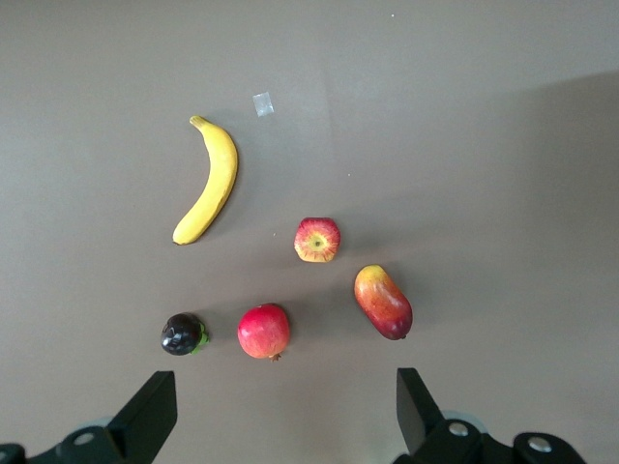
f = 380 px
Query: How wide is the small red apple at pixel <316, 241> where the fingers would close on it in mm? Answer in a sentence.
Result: To grasp the small red apple at pixel <316, 241>, the gripper must open about 63 millimeters.
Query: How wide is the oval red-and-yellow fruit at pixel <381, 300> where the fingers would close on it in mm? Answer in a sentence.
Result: To grasp the oval red-and-yellow fruit at pixel <381, 300>, the gripper must open about 60 millimeters.
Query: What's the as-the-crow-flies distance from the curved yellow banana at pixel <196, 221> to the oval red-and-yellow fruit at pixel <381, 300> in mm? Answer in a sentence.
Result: The curved yellow banana at pixel <196, 221> and the oval red-and-yellow fruit at pixel <381, 300> are 289 millimeters apart.
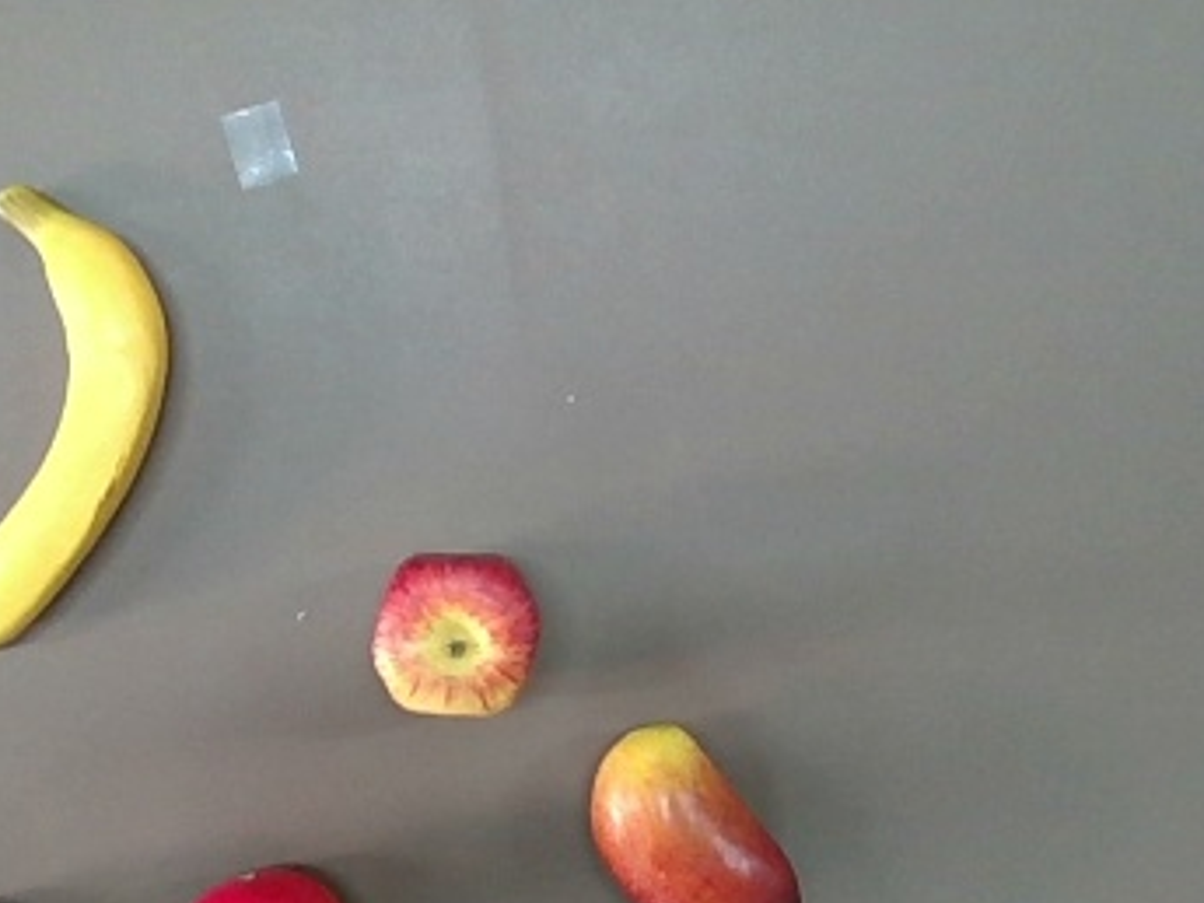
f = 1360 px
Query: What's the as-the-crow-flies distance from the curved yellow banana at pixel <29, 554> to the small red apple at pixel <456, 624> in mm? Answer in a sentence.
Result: The curved yellow banana at pixel <29, 554> and the small red apple at pixel <456, 624> are 173 millimeters apart.
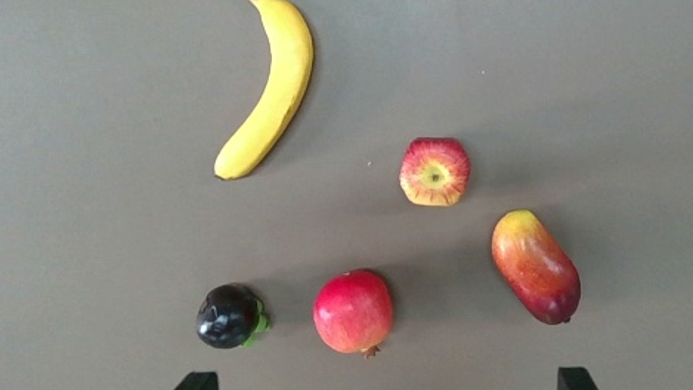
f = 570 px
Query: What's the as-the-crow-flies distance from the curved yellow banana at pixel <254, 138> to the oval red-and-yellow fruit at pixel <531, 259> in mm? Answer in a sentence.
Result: The curved yellow banana at pixel <254, 138> and the oval red-and-yellow fruit at pixel <531, 259> are 284 millimeters apart.
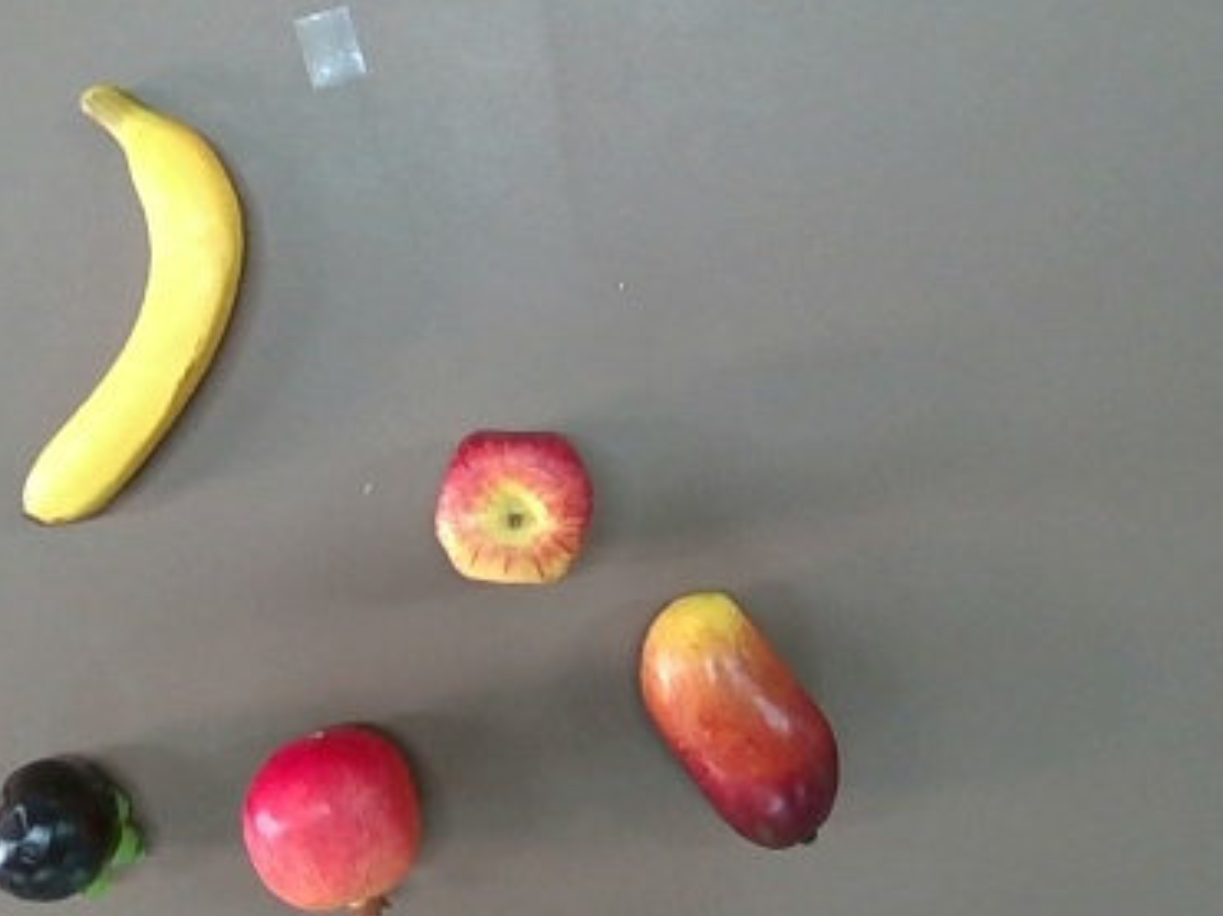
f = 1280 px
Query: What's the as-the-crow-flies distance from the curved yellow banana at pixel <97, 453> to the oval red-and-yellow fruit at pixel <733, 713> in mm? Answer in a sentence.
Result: The curved yellow banana at pixel <97, 453> and the oval red-and-yellow fruit at pixel <733, 713> are 291 millimeters apart.
